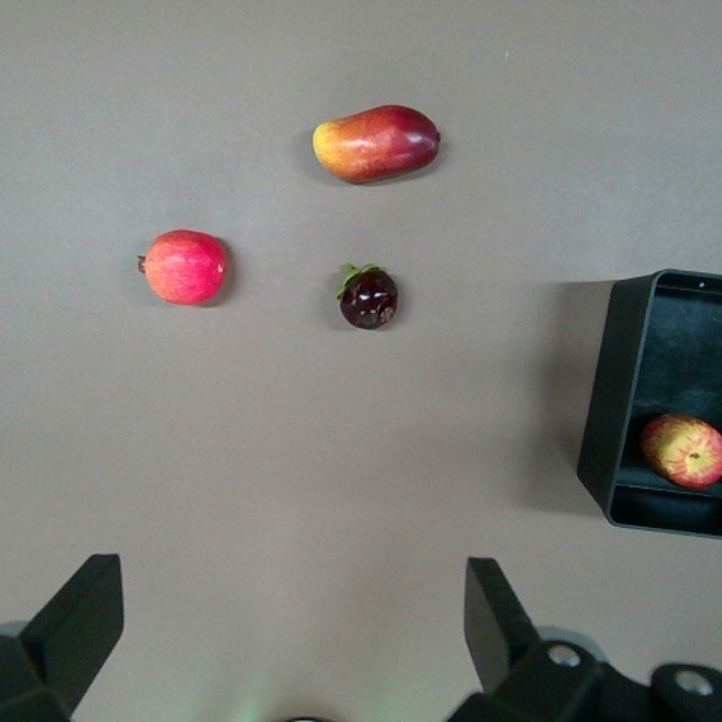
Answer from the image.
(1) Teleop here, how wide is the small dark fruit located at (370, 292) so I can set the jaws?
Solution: I'd put it at 6.0 centimetres.
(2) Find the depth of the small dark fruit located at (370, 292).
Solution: Roughly 57.2 centimetres from the viewpoint.
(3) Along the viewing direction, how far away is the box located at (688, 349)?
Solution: It's 61.9 centimetres away.
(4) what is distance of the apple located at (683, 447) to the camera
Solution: The depth is 56.9 centimetres.
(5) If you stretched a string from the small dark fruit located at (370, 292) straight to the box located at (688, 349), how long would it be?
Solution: About 35.0 centimetres, straight-line.
